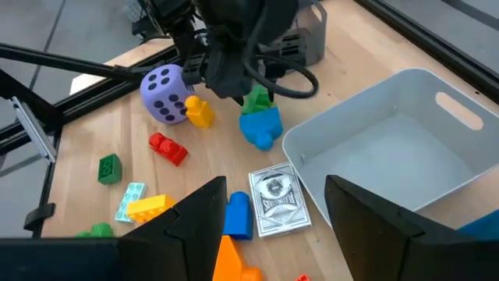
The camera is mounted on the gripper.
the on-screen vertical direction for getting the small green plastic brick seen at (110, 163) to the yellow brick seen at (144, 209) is down
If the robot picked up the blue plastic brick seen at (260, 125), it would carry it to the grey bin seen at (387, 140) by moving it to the right in the frame.
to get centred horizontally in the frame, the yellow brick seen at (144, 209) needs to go right.
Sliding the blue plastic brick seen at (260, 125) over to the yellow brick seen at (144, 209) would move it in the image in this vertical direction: down.
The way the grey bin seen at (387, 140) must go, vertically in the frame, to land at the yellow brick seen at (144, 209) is down.
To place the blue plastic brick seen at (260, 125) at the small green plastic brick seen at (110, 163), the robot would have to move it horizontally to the left in the image.
